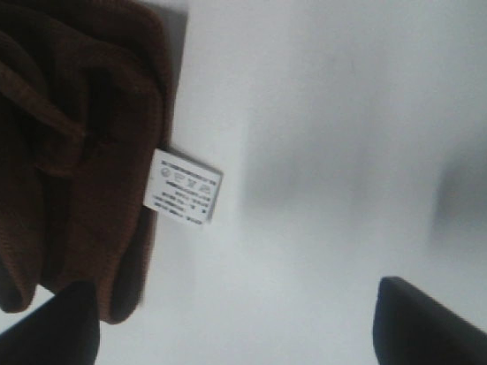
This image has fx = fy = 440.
> From the wrist camera view, how far is the cloth at (60, 81) from the fingertips in cm?
10.7
